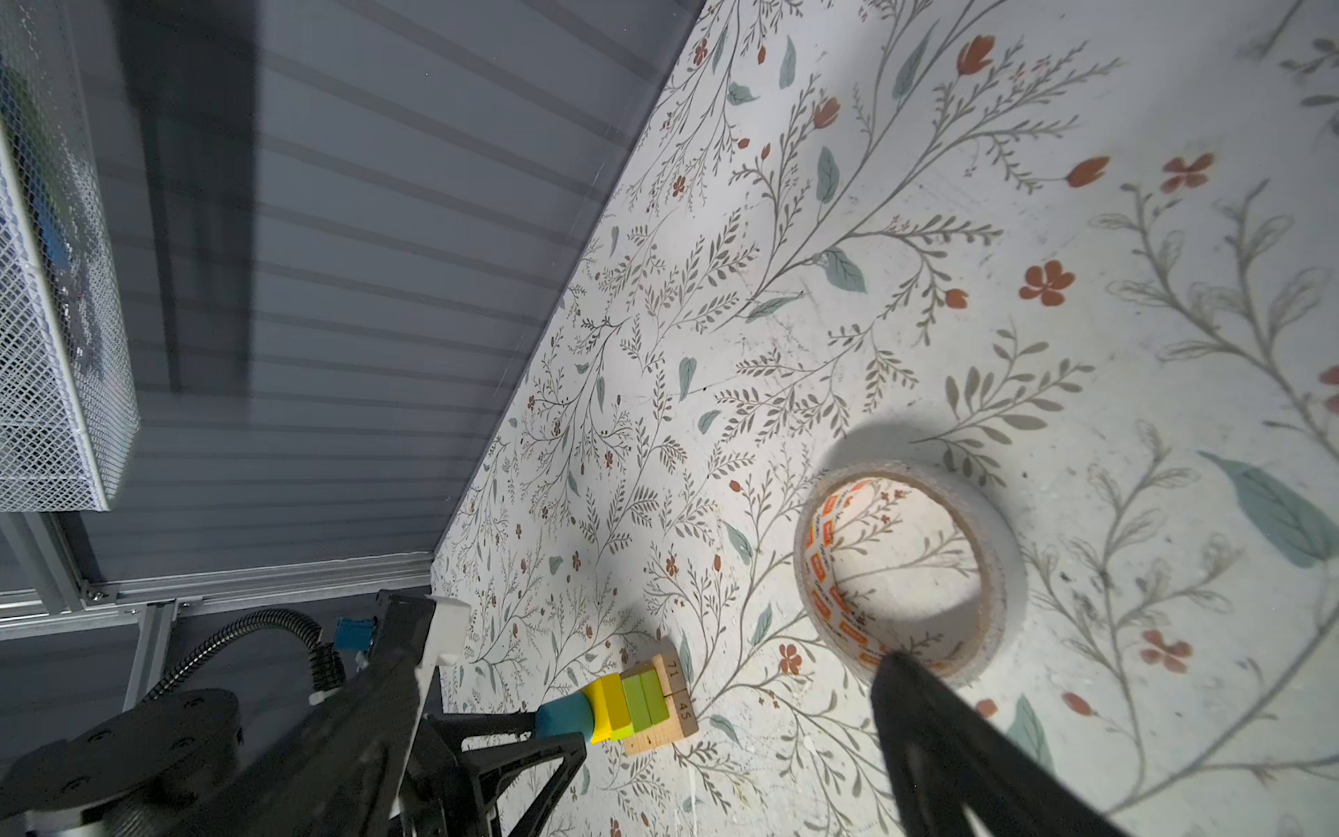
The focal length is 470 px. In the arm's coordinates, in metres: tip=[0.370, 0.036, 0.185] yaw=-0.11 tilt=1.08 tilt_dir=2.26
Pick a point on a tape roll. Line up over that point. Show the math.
Tape roll: at (876, 492)
Going straight down, the gripper lands at: (971, 587)
Offset right in the picture ≈ -0.035 m
Offset up in the picture ≈ 0.038 m
Picture right, in the arm's axes = (cos(yaw), sin(yaw)) = (cos(-0.11), sin(-0.11)) = (0.994, -0.110)
Picture up, in the arm's axes = (-sin(yaw), cos(yaw)) = (0.110, 0.994)
Move = offset right * picture right + offset up * picture up = -0.035 * (0.994, -0.110) + 0.038 * (0.110, 0.994) = (-0.031, 0.042) m
Target = tip + move = (0.370, 0.036) + (-0.031, 0.042) = (0.339, 0.078) m
Distance to move = sqrt((-0.031)^2 + 0.042^2) = 0.052 m
Lined up before moving (within 0.02 m)? 0.052 >= 0.02, so no
